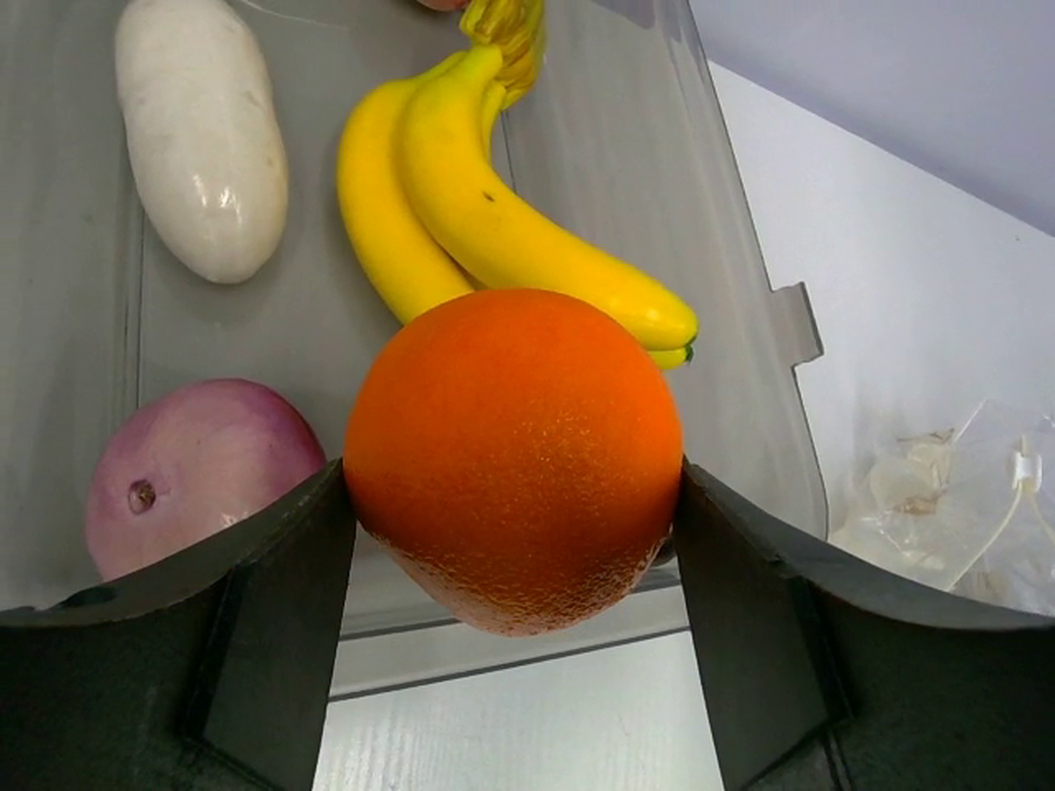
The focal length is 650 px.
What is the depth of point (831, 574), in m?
0.084
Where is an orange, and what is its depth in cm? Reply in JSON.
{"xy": [515, 432], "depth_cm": 11.7}
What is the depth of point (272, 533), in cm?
10.0
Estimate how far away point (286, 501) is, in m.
0.117
